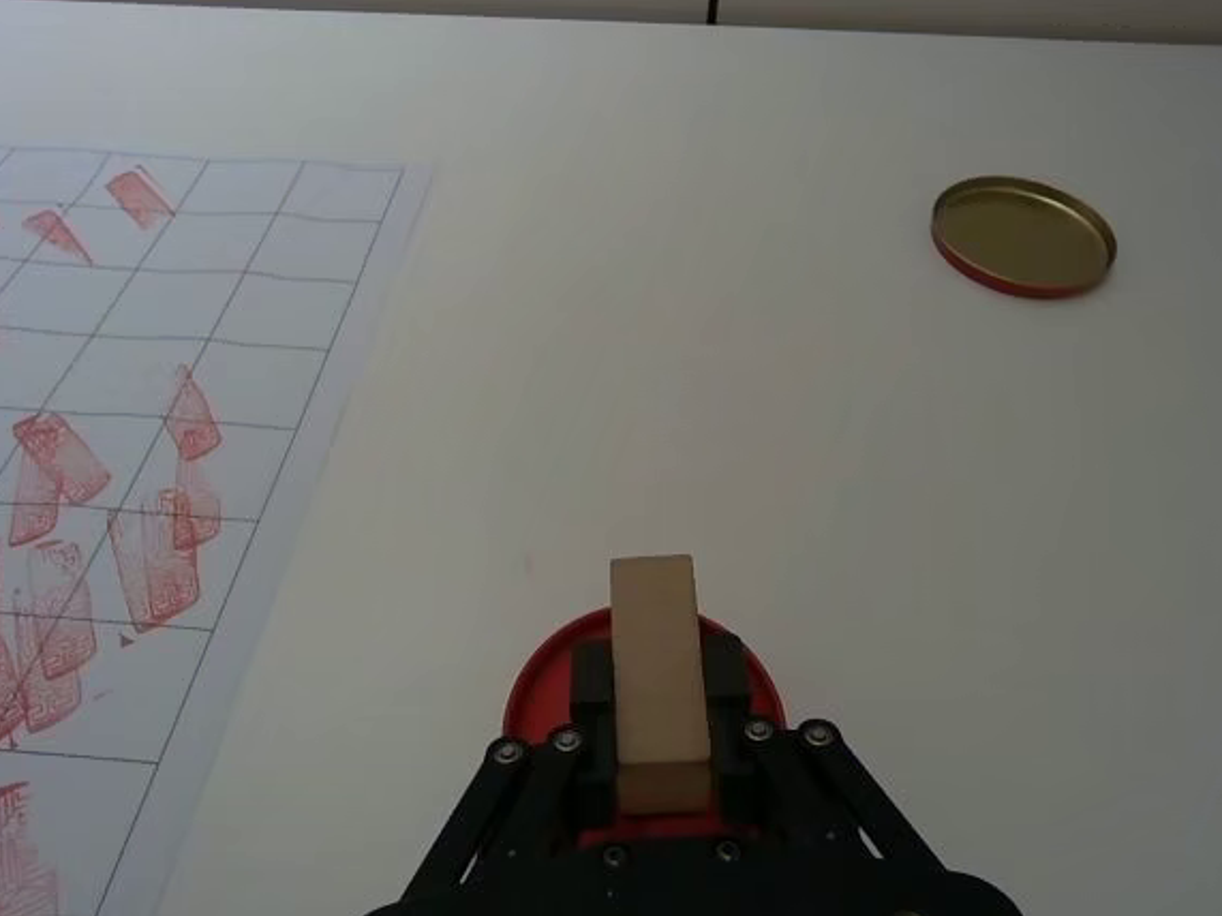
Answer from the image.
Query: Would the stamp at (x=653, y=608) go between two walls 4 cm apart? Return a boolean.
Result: True
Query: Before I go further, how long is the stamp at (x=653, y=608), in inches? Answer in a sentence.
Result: The object referred to as the stamp at (x=653, y=608) is roughly 1.9 in long.
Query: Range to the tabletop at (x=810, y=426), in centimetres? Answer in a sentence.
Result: The camera sees the tabletop at (x=810, y=426) at a depth of 25.6 cm.
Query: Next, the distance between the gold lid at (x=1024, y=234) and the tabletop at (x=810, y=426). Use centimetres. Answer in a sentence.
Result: The distance separating the gold lid at (x=1024, y=234) and the tabletop at (x=810, y=426) is roughly 12.4 cm.
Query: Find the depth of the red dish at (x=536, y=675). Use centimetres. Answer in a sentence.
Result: The red dish at (x=536, y=675) has a depth from the camera of 19.6 cm.
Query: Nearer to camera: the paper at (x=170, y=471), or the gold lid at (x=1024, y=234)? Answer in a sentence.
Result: Of the paper at (x=170, y=471) and the gold lid at (x=1024, y=234), nearest the camera position is the paper.
